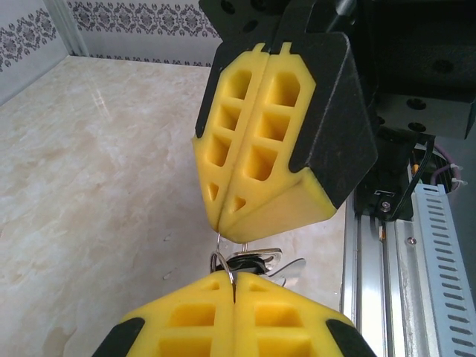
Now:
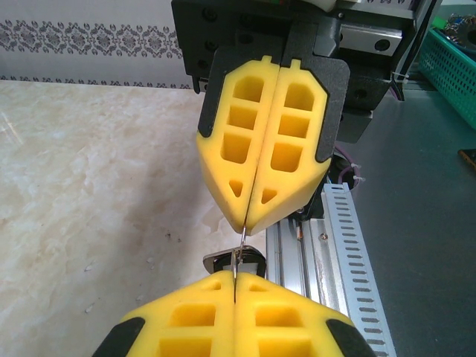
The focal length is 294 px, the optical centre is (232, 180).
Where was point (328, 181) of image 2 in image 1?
[419, 181]
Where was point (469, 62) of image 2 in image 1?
out of view
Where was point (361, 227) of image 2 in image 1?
[458, 236]
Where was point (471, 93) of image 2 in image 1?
out of view
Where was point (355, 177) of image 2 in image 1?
[454, 179]
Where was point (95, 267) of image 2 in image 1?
[173, 238]
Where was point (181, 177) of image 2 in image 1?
hidden
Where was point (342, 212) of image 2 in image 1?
[435, 217]
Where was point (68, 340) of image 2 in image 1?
[147, 301]
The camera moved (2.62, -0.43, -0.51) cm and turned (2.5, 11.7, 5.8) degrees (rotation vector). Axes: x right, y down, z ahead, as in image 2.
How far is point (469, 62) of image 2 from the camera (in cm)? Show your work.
In image 1: out of view, so can't triangulate
Depth by eye ≈ 55.5 cm
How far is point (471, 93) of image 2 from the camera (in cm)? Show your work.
In image 1: out of view, so can't triangulate
Depth by eye ≈ 55.6 cm
